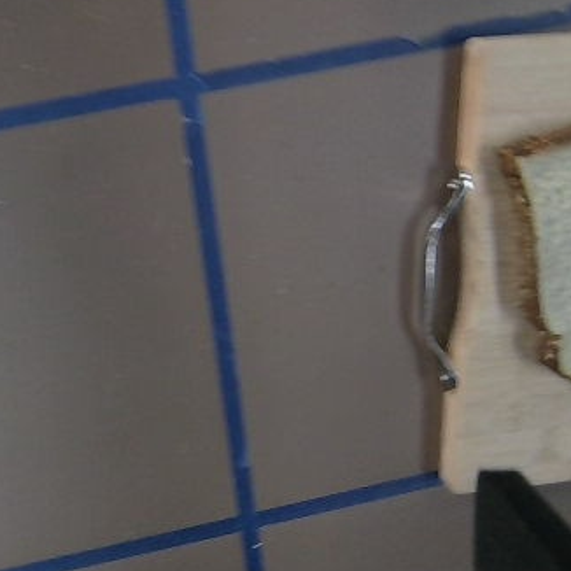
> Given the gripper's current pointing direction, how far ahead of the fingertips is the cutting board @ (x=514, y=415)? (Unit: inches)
10.5 in
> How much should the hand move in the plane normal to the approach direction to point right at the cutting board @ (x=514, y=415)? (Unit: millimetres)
176 mm right / 84 mm down
